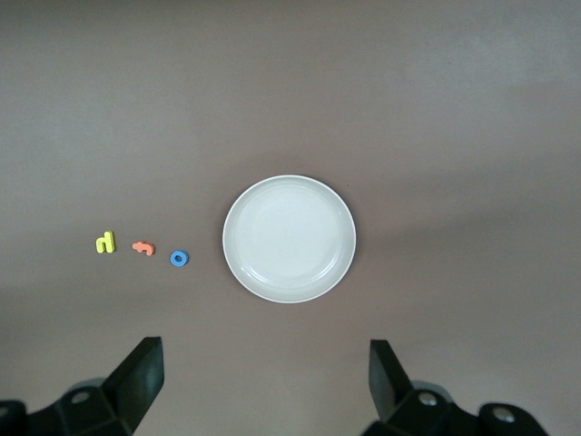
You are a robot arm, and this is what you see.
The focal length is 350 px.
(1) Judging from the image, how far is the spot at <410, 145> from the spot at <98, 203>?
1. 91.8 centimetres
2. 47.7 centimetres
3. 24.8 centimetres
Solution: 2.
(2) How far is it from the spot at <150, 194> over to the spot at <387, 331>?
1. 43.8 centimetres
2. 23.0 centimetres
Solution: 1.
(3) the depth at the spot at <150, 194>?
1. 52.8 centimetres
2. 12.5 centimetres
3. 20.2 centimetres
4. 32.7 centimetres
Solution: 1.
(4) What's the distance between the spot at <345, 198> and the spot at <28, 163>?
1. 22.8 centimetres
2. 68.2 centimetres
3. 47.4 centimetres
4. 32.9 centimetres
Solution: 3.
